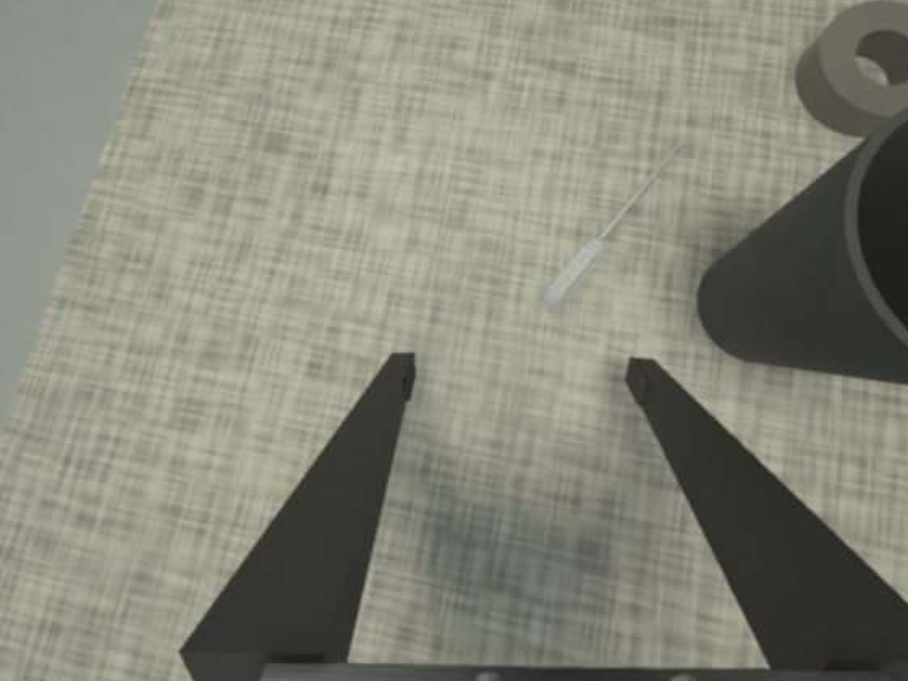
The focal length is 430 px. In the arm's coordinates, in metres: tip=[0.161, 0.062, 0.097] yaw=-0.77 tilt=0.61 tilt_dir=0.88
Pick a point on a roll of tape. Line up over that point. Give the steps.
Roll of tape: pixel (889, 47)
Spot straight below the gripper: (517, 367)
Offset right in the image ≈ 0.196 m
Offset up in the image ≈ 0.172 m
Image right, in the arm's axes = (cos(yaw), sin(yaw)) = (cos(-0.77), sin(-0.77)) = (0.718, -0.696)
Image up, in the arm's axes = (-sin(yaw), cos(yaw)) = (0.696, 0.718)
Move = offset right × image right + offset up × image up = 0.196 × (0.718, -0.696) + 0.172 × (0.696, 0.718) = (0.260, -0.013) m
Goal = tip + move = (0.161, 0.062) + (0.260, -0.013) = (0.421, 0.049) m
Length of the move = √(0.260² + (-0.013)²) = 0.260 m
Lined up already (within 0.02 m)? 0.260 ≥ 0.02, so no
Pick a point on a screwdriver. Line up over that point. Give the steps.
Screwdriver: pixel (596, 245)
Spot straight below the gripper: (517, 367)
Offset right in the image ≈ 0.039 m
Offset up in the image ≈ 0.062 m
Image right, in the arm's axes = (cos(yaw), sin(yaw)) = (cos(-0.77), sin(-0.77)) = (0.718, -0.696)
Image up, in the arm's axes = (-sin(yaw), cos(yaw)) = (0.696, 0.718)
Move = offset right × image right + offset up × image up = 0.039 × (0.718, -0.696) + 0.062 × (0.696, 0.718) = (0.071, 0.017) m
Goal = tip + move = (0.161, 0.062) + (0.071, 0.017) = (0.232, 0.079) m
Length of the move = √(0.071² + 0.017²) = 0.073 m
Lined up already (within 0.02 m)? 0.073 ≥ 0.02, so no
